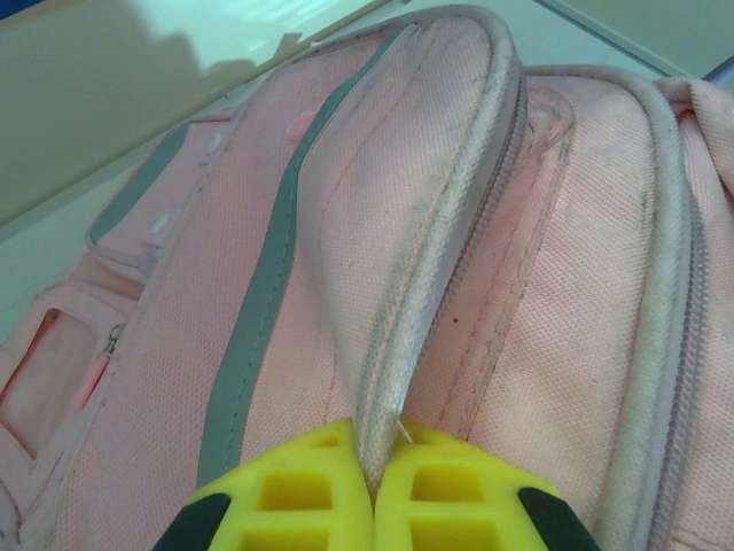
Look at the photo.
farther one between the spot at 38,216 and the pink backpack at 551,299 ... The spot at 38,216
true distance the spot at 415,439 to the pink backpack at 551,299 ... 4.2 centimetres
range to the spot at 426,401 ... 9.5 centimetres
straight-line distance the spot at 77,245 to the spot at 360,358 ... 40.2 centimetres
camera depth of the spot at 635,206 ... 9.8 centimetres
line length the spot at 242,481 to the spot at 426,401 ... 4.2 centimetres
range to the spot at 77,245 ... 39.2 centimetres
